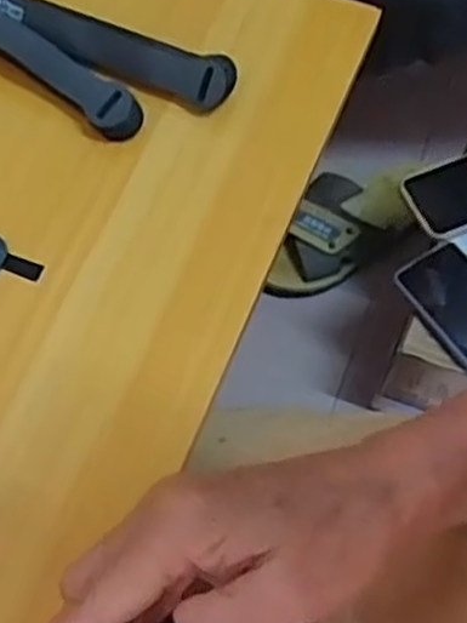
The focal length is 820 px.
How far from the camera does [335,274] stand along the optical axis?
0.996 m

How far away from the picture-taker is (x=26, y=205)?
46.9cm

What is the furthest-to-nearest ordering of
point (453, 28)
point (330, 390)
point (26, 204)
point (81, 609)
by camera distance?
point (330, 390)
point (453, 28)
point (26, 204)
point (81, 609)

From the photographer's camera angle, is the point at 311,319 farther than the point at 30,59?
Yes

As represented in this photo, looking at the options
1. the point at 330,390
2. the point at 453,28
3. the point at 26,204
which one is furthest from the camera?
the point at 330,390

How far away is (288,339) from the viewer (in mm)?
980

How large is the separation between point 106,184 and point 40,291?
0.257 ft

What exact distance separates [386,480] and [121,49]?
327 mm

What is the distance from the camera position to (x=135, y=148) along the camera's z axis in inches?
19.16

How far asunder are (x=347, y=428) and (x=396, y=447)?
0.741ft

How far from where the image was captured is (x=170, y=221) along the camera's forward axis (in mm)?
481

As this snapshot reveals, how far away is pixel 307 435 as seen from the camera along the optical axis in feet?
1.630

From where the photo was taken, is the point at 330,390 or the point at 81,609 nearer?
the point at 81,609

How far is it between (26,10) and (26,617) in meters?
0.353

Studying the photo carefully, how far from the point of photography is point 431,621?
0.308 metres

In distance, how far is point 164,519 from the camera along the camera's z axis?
0.251 metres

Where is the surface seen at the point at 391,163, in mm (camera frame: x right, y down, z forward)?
(203, -191, 1087)

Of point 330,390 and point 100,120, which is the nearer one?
point 100,120

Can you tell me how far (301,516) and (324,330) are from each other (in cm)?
75.3

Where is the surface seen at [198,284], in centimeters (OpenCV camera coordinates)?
(-2.0, -1.5, 47.1)

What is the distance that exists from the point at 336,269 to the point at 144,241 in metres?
0.552

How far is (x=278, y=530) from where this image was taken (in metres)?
0.246

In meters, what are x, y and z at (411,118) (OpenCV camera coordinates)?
(0.236, -0.256, 1.126)
